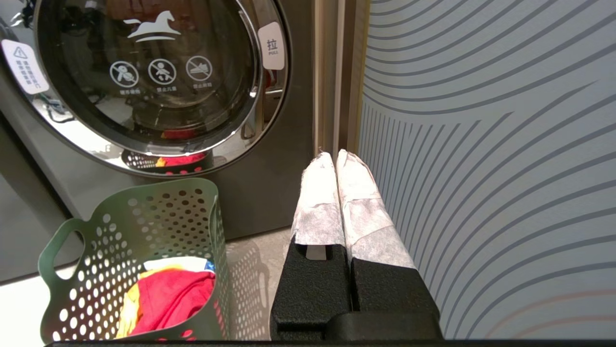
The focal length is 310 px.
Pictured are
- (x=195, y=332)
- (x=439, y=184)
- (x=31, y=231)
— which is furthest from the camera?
(x=31, y=231)

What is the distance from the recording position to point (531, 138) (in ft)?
0.763

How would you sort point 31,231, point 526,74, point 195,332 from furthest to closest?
point 31,231 > point 195,332 > point 526,74

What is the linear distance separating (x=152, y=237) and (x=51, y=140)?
31.6 centimetres

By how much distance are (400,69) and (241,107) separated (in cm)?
51.1

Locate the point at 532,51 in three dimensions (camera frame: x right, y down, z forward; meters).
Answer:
(0.164, -0.090, 0.226)

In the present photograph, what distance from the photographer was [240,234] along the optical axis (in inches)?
38.00

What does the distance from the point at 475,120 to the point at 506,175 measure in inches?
2.42

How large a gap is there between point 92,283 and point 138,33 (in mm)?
506

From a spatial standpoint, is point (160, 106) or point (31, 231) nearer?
point (160, 106)

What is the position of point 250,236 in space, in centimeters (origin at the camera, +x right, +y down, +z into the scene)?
(-18.7, 20.1, 98.5)

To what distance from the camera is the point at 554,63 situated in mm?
225

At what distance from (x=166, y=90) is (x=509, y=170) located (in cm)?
65.2

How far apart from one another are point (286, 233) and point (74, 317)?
22.47 inches

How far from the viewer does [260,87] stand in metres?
0.708

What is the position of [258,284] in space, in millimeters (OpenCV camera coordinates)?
(-139, 302, 846)

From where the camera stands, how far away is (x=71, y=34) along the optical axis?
0.569 metres

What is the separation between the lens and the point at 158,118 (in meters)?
0.696

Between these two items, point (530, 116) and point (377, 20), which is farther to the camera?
point (377, 20)

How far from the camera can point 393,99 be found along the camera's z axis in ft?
1.004

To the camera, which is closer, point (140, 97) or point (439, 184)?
point (439, 184)

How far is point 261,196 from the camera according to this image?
0.900 metres

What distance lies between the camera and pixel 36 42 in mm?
559
